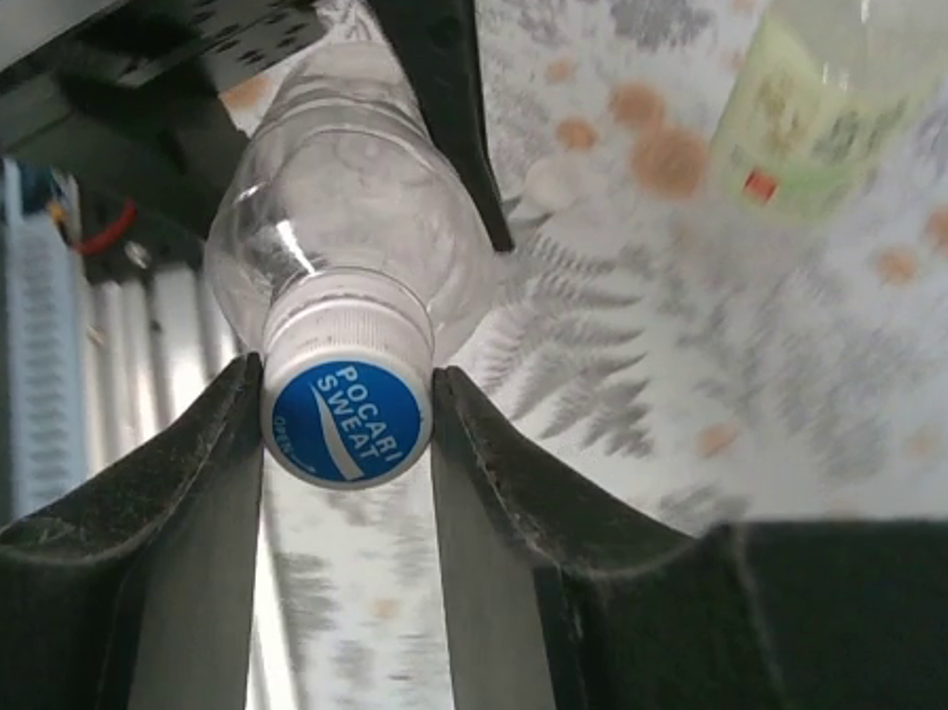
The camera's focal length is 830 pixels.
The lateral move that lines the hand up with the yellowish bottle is 165mm to the right.
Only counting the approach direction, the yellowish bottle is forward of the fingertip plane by 153mm.
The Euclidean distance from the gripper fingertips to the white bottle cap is 15mm.
